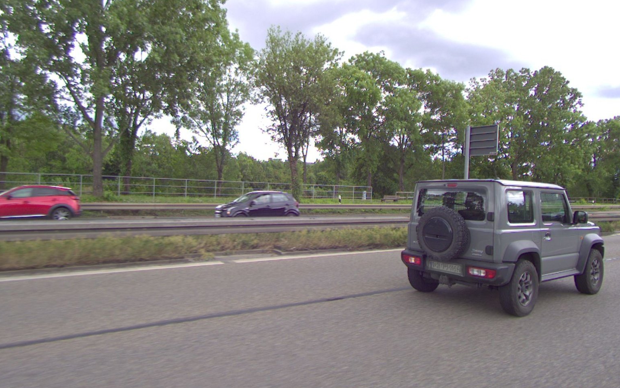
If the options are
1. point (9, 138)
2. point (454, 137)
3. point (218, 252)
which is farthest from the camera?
point (454, 137)

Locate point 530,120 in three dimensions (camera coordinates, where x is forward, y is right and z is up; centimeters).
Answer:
(5182, 2768, 886)

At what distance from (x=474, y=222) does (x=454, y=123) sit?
41354 mm

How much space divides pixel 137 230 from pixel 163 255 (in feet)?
2.70

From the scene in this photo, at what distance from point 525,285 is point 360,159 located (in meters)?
34.4

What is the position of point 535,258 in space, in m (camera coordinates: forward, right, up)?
(5.57, 3.02, -0.83)

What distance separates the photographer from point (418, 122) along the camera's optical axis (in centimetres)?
4378

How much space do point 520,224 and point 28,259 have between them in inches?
309

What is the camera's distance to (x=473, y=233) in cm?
465

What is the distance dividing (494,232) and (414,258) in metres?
1.05

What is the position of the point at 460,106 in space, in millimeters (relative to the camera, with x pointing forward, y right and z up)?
(40874, 15029, 8483)

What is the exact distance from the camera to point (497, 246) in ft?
16.2

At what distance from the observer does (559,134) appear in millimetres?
48833

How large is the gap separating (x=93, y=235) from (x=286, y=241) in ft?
14.2

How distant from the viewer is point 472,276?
4.56 m

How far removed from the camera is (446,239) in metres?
4.42

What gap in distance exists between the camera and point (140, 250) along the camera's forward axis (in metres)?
7.78

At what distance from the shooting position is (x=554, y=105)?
52.8m

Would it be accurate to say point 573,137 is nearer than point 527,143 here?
Yes

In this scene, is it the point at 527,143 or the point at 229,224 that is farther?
the point at 527,143

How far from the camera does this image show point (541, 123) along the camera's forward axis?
52873mm

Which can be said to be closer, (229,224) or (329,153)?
(229,224)

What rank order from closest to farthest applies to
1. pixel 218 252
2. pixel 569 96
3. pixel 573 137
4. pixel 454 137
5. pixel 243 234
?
pixel 218 252 → pixel 243 234 → pixel 454 137 → pixel 573 137 → pixel 569 96
